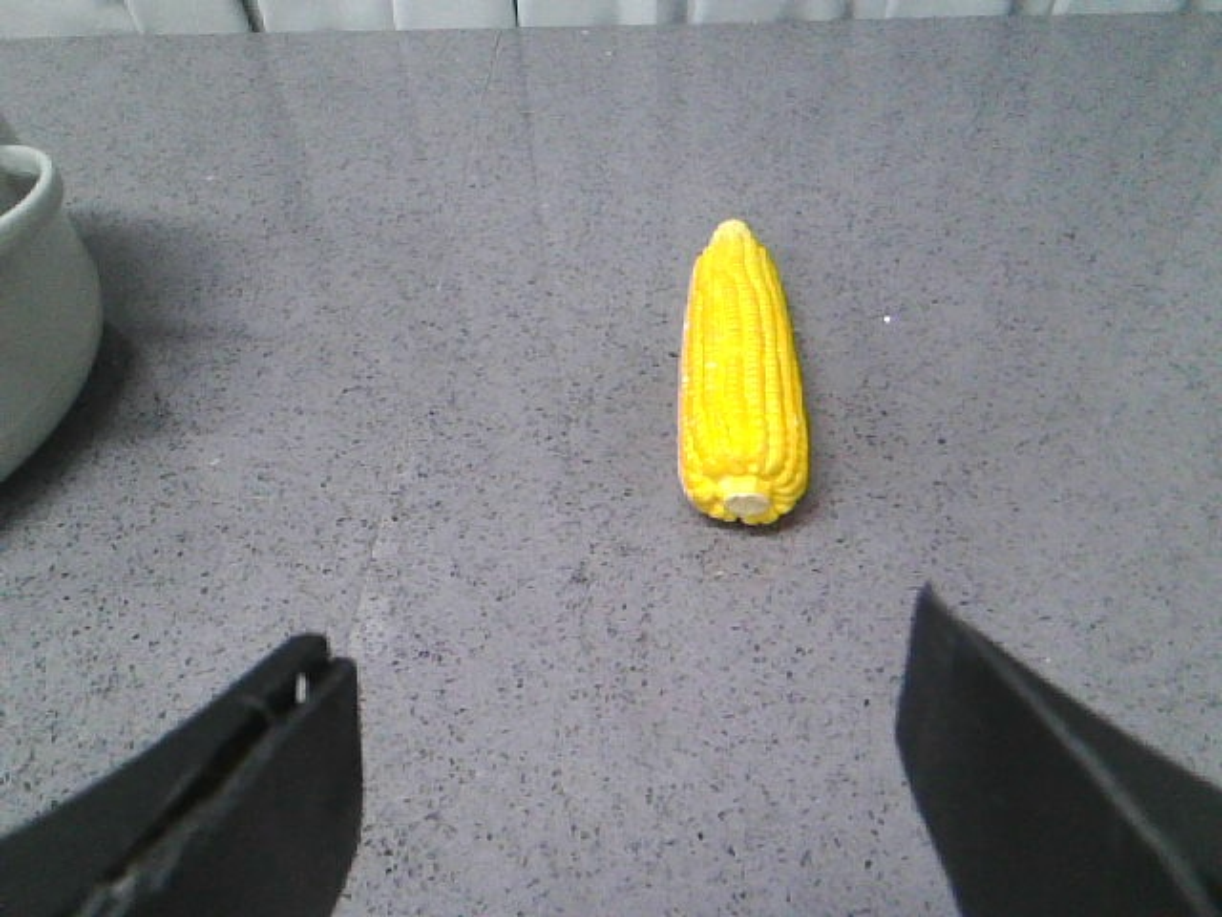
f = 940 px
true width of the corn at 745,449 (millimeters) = 48
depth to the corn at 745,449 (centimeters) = 35.1
